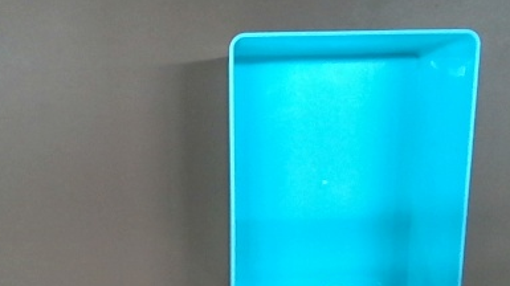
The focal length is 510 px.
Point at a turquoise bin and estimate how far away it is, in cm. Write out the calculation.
Location: (350, 123)
Edge pixels: (231, 190), (468, 188)
Size in pixels = sqrt((468 - 231)^2 + (190 - 188)^2) = 237 px
Physical size ≈ 24.8 cm
Depth = focal length * physical size / size in pixels = 510 * 24.8 / 237 = 53.4 cm
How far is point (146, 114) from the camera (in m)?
0.589
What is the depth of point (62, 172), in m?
0.600
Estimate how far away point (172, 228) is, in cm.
61.5
